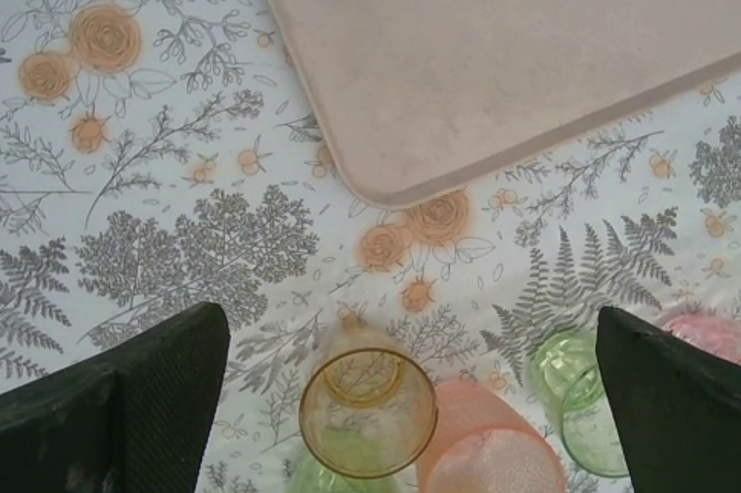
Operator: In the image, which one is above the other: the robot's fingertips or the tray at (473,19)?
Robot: In the image, the tray at (473,19) is above the robot's fingertips.
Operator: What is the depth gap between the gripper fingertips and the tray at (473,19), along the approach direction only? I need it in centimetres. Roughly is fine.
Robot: The fingertips would draw level with the tray at (473,19) after a forward move of 26 cm.
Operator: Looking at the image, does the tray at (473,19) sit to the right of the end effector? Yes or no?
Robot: yes
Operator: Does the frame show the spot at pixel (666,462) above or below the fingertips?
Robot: In the frame, the spot at pixel (666,462) is below the fingertips.
